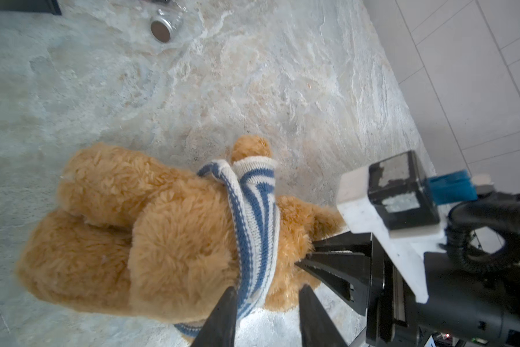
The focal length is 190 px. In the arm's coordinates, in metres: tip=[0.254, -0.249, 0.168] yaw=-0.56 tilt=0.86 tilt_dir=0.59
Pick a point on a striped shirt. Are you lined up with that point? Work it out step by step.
Striped shirt: at (255, 228)
Going straight down, the gripper lands at: (207, 268)
Offset right in the picture ≈ 0.015 m
Offset up in the picture ≈ 0.036 m
Picture right, in the arm's axes = (cos(yaw), sin(yaw)) = (cos(-0.56), sin(-0.56)) = (0.847, -0.531)
Picture up, in the arm's axes = (-sin(yaw), cos(yaw)) = (0.531, 0.847)
Move = offset right · picture right + offset up · picture up = 0.015 · (0.847, -0.531) + 0.036 · (0.531, 0.847) = (0.032, 0.023) m
Target = tip + move = (0.254, -0.249) + (0.032, 0.023) = (0.286, -0.226) m
Distance to move = √(0.032² + 0.023²) = 0.039 m
Lined up (within 0.02 m)? 0.039 ≥ 0.02, so no
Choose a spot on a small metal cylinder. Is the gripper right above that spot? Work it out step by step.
Small metal cylinder: at (164, 27)
Going straight down, the gripper lands at: (207, 268)
Offset right in the picture ≈ -0.086 m
Offset up in the picture ≈ 0.278 m
Picture right, in the arm's axes = (cos(yaw), sin(yaw)) = (cos(-0.56), sin(-0.56)) = (0.847, -0.531)
Picture up, in the arm's axes = (-sin(yaw), cos(yaw)) = (0.531, 0.847)
Move = offset right · picture right + offset up · picture up = -0.086 · (0.847, -0.531) + 0.278 · (0.531, 0.847) = (0.075, 0.281) m
Target = tip + move = (0.254, -0.249) + (0.075, 0.281) = (0.329, 0.032) m
Distance to move = √(0.075² + 0.281²) = 0.291 m
Lined up (within 0.02 m)? 0.291 ≥ 0.02, so no
